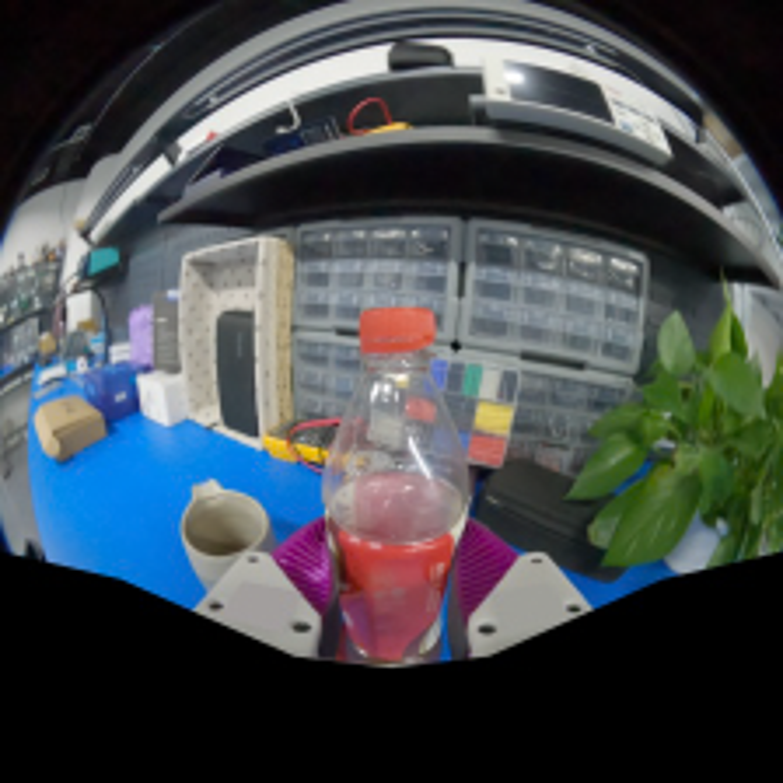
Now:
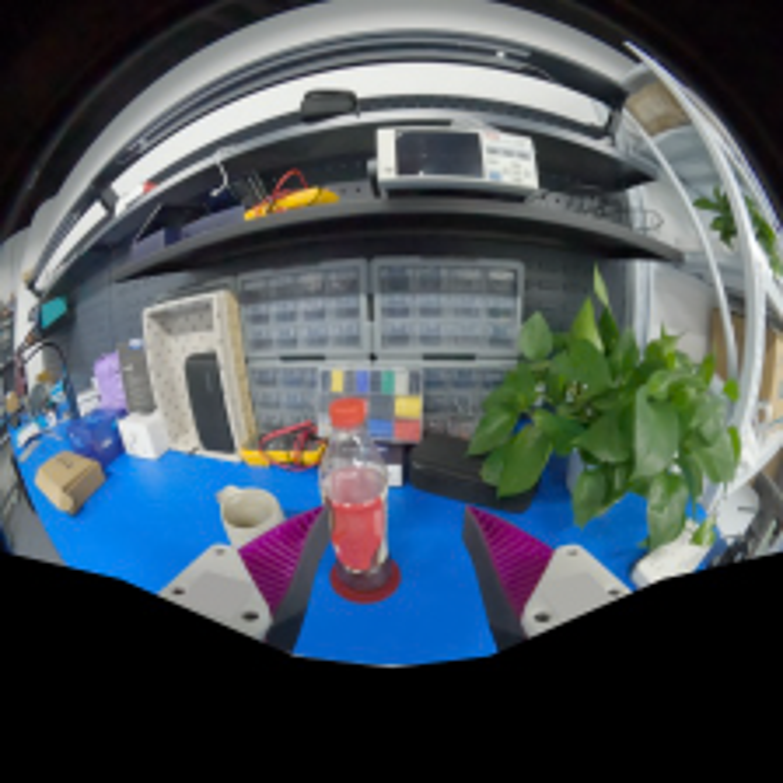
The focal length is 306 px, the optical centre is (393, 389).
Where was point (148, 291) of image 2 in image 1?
[204, 248]
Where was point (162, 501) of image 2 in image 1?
[155, 475]
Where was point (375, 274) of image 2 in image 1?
[472, 238]
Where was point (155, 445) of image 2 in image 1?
[170, 410]
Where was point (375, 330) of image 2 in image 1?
[464, 310]
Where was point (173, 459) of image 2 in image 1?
[188, 430]
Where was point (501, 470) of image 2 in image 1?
[616, 527]
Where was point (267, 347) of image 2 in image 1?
[322, 316]
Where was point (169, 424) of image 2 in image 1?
[193, 390]
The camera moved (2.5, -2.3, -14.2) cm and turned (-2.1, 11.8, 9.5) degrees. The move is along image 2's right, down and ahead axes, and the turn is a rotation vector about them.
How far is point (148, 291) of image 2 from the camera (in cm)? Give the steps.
Same point in image 1: (204, 248)
Lens distortion: too large to triangulate
Depth by eye ≈ 71.8 cm
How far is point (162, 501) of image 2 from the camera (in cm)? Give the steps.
Same point in image 1: (155, 475)
Lens distortion: too large to triangulate
Depth by eye ≈ 41.9 cm
